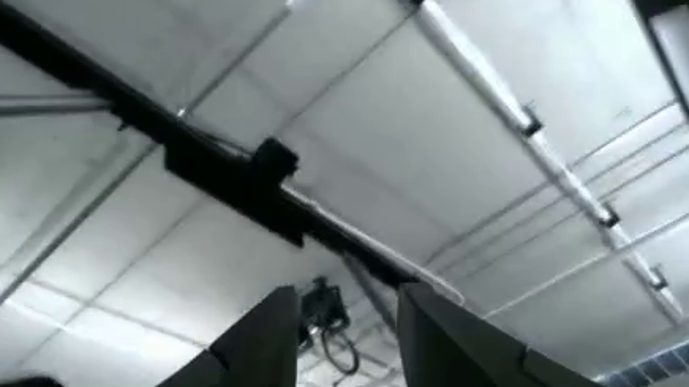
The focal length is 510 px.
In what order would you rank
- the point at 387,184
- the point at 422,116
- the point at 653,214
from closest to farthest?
the point at 422,116
the point at 387,184
the point at 653,214

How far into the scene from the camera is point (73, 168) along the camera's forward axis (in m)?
2.04

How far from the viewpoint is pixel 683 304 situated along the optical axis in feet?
12.37

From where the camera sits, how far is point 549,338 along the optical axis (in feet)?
12.41

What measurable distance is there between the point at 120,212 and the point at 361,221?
48.75 inches

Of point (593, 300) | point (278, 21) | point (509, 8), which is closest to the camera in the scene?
point (278, 21)

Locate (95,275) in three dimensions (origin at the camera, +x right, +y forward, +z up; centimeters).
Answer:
(-125.9, 246.3, -41.4)

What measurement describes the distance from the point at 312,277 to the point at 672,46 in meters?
1.90

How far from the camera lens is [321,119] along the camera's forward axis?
2.31 meters

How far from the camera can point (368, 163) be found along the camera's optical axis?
253.7 centimetres

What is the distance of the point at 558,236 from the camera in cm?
316.9

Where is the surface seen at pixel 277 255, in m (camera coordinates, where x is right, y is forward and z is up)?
(-0.347, 2.591, -0.315)

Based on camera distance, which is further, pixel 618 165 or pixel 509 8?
pixel 618 165

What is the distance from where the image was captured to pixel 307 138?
235.8 cm

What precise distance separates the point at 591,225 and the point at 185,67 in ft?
8.13

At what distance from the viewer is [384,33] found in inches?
81.19

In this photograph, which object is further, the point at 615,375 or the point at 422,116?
the point at 615,375

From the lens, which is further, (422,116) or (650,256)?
(650,256)

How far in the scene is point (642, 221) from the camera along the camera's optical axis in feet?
10.45

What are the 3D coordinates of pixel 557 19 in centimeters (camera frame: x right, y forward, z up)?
(86.5, 222.0, 71.2)

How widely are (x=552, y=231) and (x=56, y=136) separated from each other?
2.69m

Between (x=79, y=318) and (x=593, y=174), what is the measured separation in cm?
288.8

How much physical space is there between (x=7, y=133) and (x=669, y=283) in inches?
154.95
